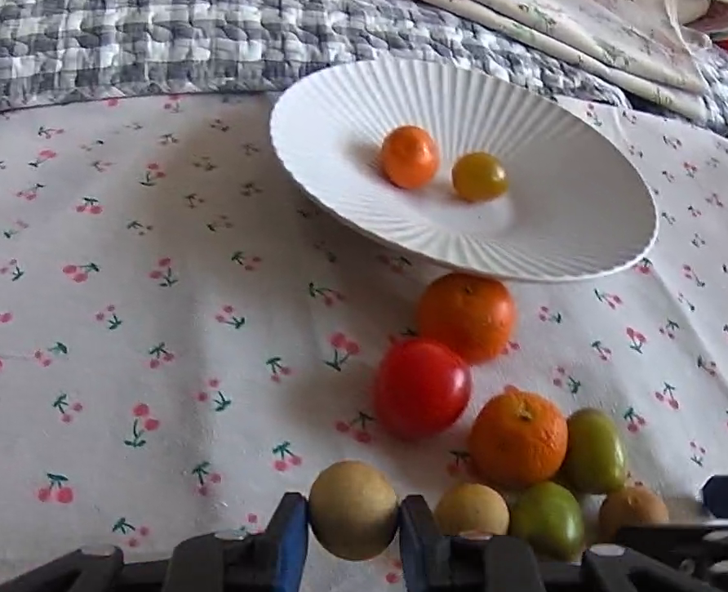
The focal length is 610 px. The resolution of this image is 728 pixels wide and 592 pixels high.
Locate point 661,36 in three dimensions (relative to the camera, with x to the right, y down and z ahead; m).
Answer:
(0.297, -0.269, 0.522)

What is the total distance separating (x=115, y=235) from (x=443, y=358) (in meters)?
0.17

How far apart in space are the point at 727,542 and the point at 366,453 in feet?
0.43

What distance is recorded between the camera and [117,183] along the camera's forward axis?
31.0 cm

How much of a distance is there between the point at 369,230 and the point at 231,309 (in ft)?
0.22

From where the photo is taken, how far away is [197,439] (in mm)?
212

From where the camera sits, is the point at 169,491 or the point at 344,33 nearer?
the point at 169,491

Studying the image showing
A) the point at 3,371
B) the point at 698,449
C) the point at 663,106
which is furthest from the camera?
the point at 663,106

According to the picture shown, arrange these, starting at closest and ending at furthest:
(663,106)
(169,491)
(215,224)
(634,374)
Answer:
(169,491) → (634,374) → (215,224) → (663,106)

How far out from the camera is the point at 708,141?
0.45 metres

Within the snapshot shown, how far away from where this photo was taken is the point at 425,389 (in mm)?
220

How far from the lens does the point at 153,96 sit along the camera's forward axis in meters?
0.37

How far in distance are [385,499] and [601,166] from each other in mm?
284

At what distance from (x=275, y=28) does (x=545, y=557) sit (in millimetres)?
370

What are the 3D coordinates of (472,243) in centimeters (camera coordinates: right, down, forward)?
(5.5, -2.7, 30.5)

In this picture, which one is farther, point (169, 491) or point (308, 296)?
point (308, 296)

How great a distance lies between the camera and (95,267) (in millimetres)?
269

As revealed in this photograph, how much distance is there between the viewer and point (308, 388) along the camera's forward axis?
23.8 centimetres

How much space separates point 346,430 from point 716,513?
0.16 metres

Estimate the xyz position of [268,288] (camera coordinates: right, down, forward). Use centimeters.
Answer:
(-4.2, -0.4, 26.8)

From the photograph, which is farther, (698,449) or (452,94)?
(452,94)

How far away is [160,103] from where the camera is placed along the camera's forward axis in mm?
371

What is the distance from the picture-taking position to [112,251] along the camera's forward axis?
277 millimetres
